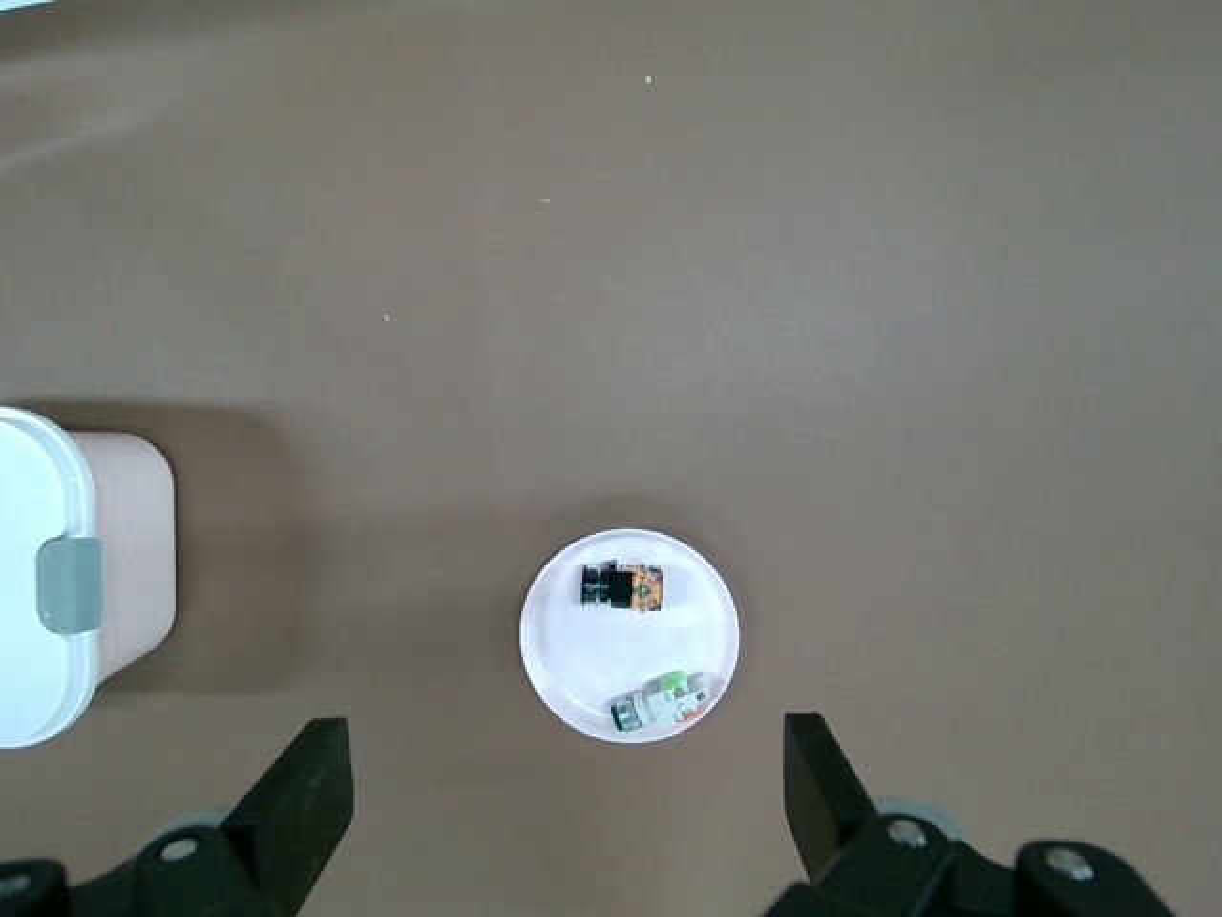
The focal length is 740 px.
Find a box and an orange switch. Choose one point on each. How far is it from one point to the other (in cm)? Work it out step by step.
Box: pixel (50, 574), depth ≈ 49.4 cm
Orange switch: pixel (625, 589), depth ≈ 60.3 cm
Difference in the image plane ≈ 39.1 cm
Depth difference = 60.3 - 49.4 = 10.9 cm
Straight-line distance = sqrt(difference in the image plane^2 + depth difference^2) = sqrt(39.1^2 + 10.9^2) = 40.6 cm
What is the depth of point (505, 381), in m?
0.63
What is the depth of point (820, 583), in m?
0.63
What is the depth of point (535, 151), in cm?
61.2
